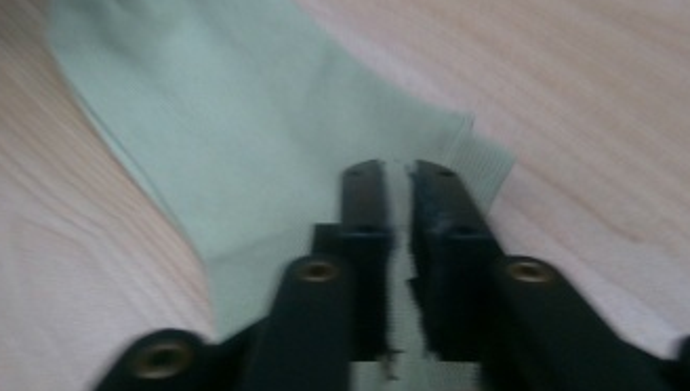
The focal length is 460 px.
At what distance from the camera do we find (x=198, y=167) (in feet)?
0.477

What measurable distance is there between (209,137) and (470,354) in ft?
0.356

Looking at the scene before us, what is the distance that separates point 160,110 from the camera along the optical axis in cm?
15.7

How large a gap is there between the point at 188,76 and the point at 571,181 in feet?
0.445

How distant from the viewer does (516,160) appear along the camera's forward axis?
15.0cm

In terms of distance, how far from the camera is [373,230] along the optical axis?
80 millimetres

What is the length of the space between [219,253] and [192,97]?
61 mm

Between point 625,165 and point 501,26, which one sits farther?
point 501,26

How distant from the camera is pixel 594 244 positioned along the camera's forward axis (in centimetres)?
13.9

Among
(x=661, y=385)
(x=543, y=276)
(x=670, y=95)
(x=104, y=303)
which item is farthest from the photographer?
(x=670, y=95)

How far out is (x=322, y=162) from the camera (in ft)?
0.467

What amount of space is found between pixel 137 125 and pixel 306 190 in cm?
6.5

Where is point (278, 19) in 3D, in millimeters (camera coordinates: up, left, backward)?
(66, 25, -169)

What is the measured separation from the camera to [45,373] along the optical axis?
129 mm

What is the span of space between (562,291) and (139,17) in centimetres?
17.1

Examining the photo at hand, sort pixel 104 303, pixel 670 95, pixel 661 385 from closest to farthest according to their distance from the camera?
1. pixel 661 385
2. pixel 104 303
3. pixel 670 95

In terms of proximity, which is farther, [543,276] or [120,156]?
[120,156]

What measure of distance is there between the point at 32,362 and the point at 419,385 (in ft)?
0.355

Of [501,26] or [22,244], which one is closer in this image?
[22,244]

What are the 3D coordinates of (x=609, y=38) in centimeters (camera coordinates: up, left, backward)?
(5.9, -9.9, -16.7)

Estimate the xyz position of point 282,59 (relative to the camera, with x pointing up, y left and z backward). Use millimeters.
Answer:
(49, 22, -163)

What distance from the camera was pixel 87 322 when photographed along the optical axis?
0.442ft

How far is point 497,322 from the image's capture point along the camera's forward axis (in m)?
0.070
